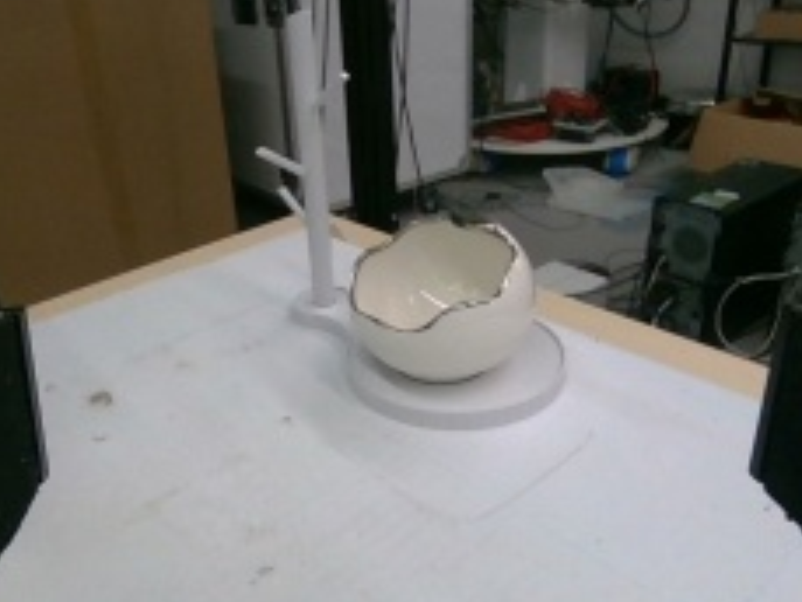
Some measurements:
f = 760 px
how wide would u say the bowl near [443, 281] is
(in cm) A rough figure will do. The bowl near [443, 281]: about 13 centimeters.
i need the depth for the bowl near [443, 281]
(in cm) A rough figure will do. Somewhere near 60 centimeters.
